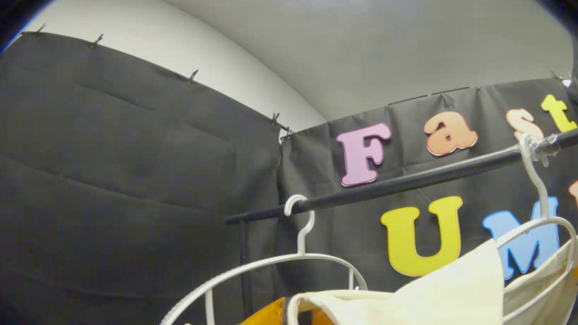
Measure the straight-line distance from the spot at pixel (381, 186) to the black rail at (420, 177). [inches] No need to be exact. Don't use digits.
two inches
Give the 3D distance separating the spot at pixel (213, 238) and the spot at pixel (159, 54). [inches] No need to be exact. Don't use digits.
sixty-three inches
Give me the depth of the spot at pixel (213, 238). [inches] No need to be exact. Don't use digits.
thirty-two inches
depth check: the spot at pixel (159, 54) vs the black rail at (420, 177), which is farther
the spot at pixel (159, 54)
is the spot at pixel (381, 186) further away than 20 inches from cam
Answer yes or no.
no
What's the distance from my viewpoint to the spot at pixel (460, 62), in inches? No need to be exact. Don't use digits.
seventy inches
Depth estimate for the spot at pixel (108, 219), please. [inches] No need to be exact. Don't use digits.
twenty-one inches
